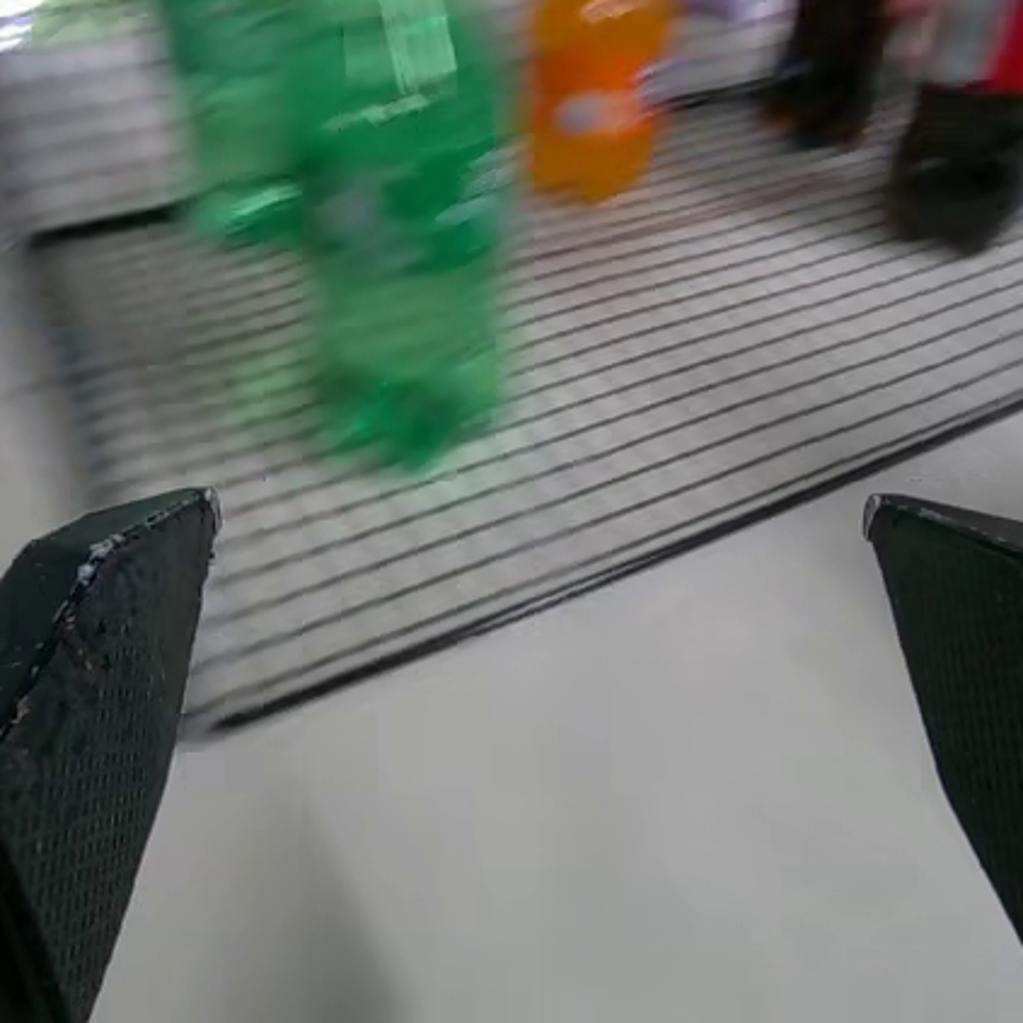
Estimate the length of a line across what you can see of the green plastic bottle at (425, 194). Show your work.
Real size ≈ 4.7 cm
Opposite edges: (313, 194), (506, 194)
Size in pixels = 506 − 313 = 193 px
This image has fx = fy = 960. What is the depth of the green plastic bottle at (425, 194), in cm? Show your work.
Distance = focal length × real size / size in pixels = 960 × 4.7 / 193 = 23.4 cm
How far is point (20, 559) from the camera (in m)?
0.075
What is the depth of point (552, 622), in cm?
22.9
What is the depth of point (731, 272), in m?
0.363
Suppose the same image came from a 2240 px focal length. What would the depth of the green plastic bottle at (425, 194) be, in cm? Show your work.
Distance = focal length × real size / size in pixels = 2240 × 4.7 / 193 = 54.5 cm
